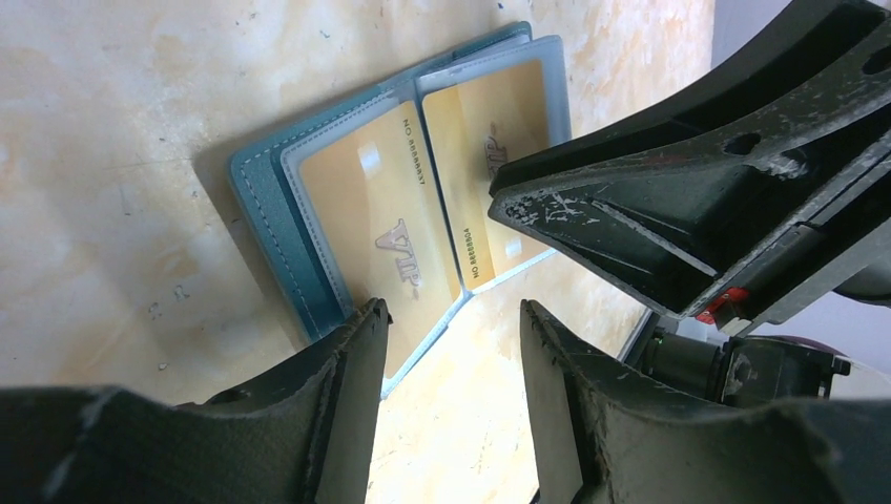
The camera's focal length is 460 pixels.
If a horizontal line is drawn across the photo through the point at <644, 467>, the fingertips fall above it.
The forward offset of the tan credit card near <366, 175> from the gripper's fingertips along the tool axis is 3.0 centimetres.
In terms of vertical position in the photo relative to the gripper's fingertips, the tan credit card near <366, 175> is further up.
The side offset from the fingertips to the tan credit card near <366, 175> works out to 2.8 centimetres to the left.
